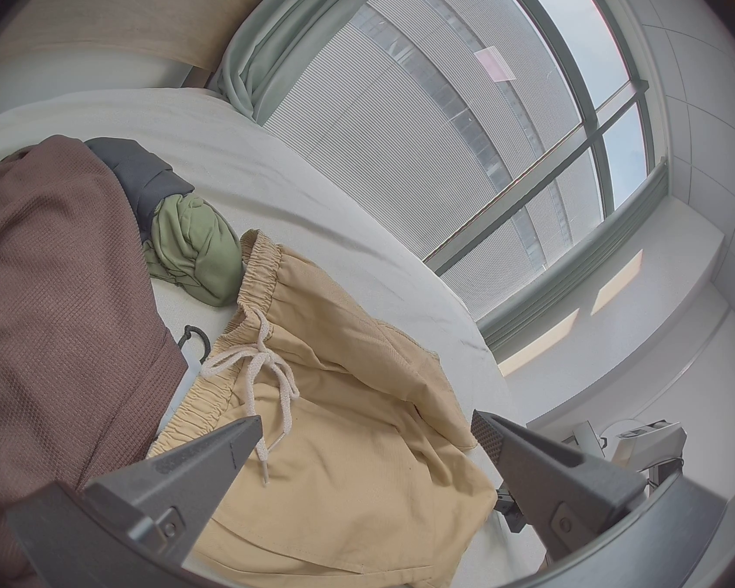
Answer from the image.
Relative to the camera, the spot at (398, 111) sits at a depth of 95.1 cm.
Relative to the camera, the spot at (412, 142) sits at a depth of 106.0 cm.
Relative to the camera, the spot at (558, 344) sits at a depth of 157.4 cm.
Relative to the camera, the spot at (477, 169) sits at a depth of 119.3 cm.
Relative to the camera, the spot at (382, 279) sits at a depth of 58.6 cm.
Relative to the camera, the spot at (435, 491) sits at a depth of 23.2 cm.
